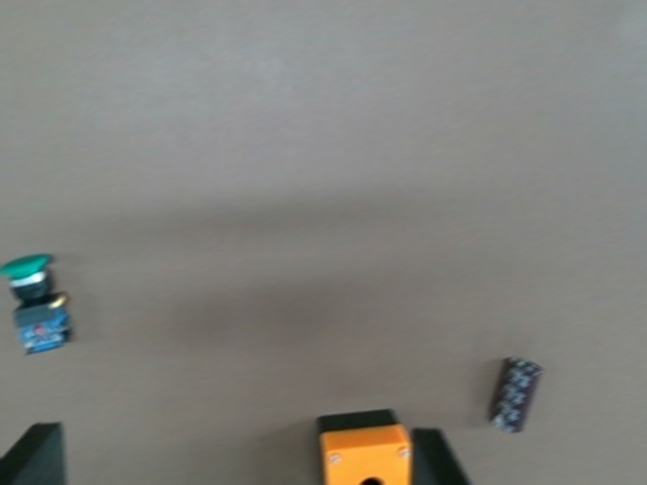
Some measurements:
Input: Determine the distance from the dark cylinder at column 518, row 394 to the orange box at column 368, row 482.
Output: 15.7 cm
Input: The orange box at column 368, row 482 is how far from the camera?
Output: 51.3 cm
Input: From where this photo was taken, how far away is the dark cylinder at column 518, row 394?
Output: 53.3 cm
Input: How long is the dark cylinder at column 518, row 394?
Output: 6.8 cm
